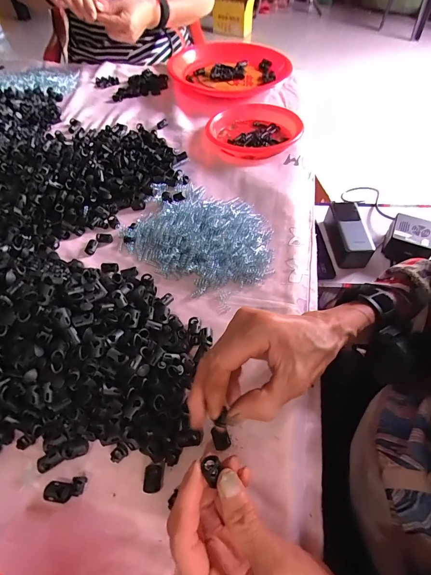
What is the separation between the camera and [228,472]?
7.94 inches

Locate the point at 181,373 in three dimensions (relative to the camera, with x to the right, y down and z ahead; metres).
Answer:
(-0.033, 0.083, 0.293)

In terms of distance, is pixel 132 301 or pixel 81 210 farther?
pixel 81 210

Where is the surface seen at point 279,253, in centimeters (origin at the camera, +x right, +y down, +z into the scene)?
(8.2, -4.4, 38.6)

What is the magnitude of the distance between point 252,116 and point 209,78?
184mm

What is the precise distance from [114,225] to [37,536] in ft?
1.111

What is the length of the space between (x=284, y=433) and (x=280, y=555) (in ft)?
0.340

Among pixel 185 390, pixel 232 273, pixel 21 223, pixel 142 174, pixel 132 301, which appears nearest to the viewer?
pixel 185 390

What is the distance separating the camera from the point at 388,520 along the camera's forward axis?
29.1cm

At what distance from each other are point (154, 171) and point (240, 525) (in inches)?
17.72

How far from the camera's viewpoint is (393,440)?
0.987 ft

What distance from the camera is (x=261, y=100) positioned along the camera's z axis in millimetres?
645

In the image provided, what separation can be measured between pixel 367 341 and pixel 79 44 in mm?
1052

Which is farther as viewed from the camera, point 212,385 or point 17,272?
point 17,272

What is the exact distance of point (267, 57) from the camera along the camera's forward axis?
69.9cm

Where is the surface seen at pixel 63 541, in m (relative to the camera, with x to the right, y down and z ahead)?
(-0.115, 0.193, 0.231)

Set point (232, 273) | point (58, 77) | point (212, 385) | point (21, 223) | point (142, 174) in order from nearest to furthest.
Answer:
point (212, 385) < point (232, 273) < point (21, 223) < point (142, 174) < point (58, 77)

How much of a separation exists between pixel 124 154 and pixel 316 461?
478mm

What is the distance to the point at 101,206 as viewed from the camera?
0.437 m

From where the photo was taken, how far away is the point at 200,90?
0.609m

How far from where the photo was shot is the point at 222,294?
354 millimetres

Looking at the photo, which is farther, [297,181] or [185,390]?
[297,181]

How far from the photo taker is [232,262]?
367 millimetres
